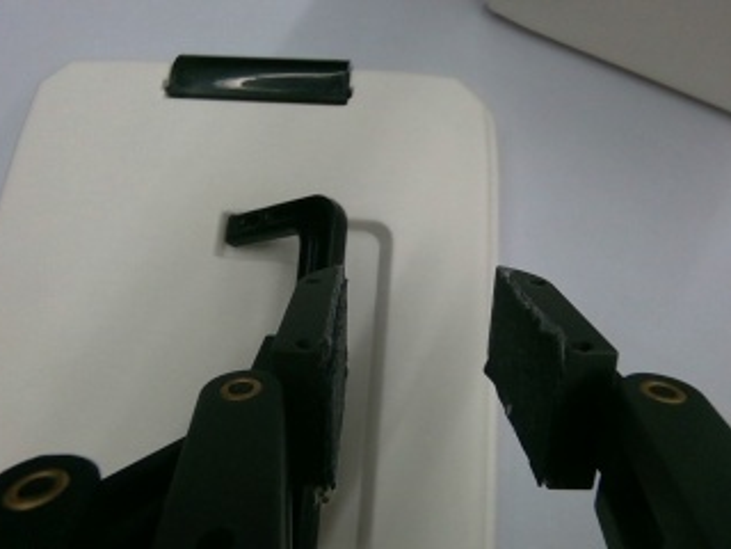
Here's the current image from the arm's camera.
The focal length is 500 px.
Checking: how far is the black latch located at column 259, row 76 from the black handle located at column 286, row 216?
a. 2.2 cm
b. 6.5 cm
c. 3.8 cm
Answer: b
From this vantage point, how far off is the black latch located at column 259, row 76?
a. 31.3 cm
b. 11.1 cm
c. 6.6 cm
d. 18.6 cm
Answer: d
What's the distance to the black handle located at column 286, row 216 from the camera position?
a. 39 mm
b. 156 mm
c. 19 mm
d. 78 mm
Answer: b
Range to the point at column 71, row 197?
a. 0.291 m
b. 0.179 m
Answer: b
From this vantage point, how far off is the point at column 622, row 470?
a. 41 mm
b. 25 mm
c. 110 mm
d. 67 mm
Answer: d
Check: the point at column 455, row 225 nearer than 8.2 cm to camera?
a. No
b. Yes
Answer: a
